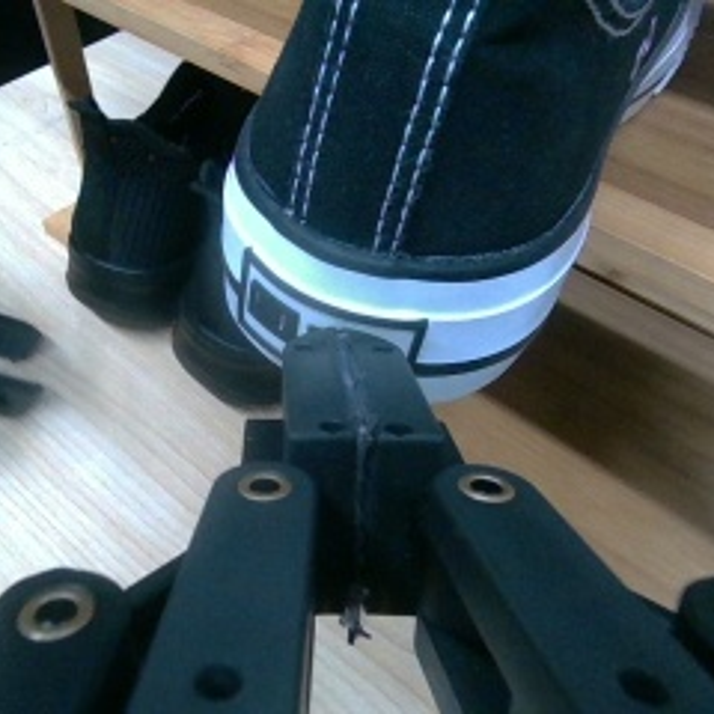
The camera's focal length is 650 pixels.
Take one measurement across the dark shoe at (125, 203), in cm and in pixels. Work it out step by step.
True size ~ 14.0 cm
Opposite edges: (87, 305), (174, 74)
Apparent size = sqrt((174 - 87)**2 + (305 - 74)**2) = 247 px
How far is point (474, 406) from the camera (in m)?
0.357
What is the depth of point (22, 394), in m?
0.346
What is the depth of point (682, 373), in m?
0.370
